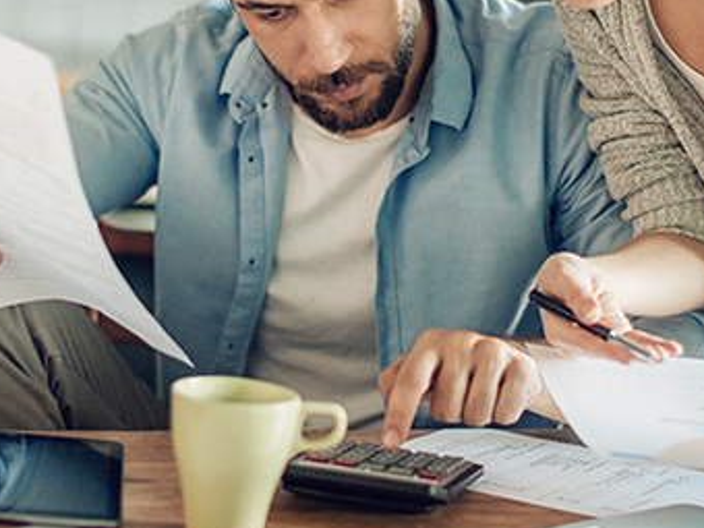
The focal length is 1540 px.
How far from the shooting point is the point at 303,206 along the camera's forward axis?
5.54 ft

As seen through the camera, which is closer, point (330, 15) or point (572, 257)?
point (572, 257)

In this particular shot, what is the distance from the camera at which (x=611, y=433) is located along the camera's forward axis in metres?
1.06

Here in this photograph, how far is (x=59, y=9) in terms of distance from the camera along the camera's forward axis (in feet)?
11.4

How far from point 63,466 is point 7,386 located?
1.12ft

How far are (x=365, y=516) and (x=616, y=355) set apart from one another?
0.82ft

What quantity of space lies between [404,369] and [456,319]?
0.51 m

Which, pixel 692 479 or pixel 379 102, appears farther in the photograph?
pixel 379 102

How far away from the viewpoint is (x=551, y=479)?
3.63 ft

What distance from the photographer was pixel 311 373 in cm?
168

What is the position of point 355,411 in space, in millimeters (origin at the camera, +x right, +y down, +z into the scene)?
(3, 153, 1618)

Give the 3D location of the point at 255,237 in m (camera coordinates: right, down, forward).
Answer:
(-0.10, -0.03, 1.65)

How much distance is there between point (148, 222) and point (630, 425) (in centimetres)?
134

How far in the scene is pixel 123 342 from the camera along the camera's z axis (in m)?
2.13

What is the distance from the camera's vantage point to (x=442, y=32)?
1.67 m

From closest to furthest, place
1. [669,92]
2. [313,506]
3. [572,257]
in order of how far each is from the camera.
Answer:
[313,506] → [572,257] → [669,92]

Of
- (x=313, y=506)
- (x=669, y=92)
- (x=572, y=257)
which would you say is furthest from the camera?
(x=669, y=92)

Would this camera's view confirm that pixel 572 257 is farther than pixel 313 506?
Yes

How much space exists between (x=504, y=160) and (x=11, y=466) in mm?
763

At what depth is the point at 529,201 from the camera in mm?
1620

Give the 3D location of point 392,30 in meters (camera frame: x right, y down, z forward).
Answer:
(0.04, -0.24, 1.56)

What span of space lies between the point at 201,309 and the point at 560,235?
1.30 ft

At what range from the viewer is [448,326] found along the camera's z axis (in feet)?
5.31
